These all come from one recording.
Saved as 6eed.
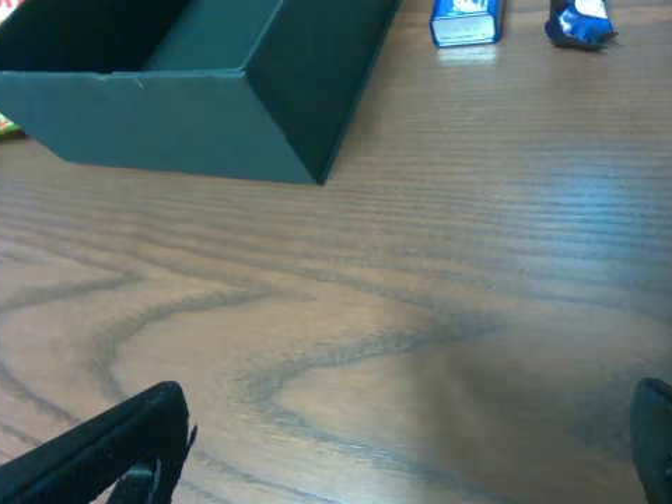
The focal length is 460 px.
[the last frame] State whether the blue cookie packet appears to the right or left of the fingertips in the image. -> right
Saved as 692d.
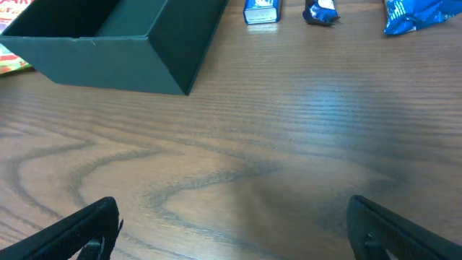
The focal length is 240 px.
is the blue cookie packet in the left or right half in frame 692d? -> right
